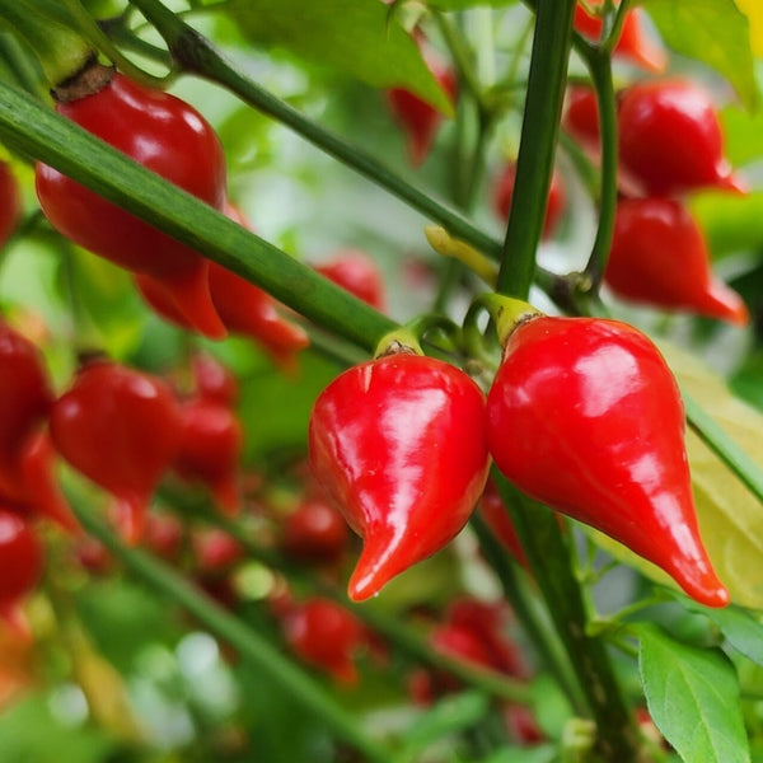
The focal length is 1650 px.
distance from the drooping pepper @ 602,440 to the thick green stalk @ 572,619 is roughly 4 cm
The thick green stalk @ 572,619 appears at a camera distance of 15 cm.
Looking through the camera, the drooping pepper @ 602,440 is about 12 cm away.
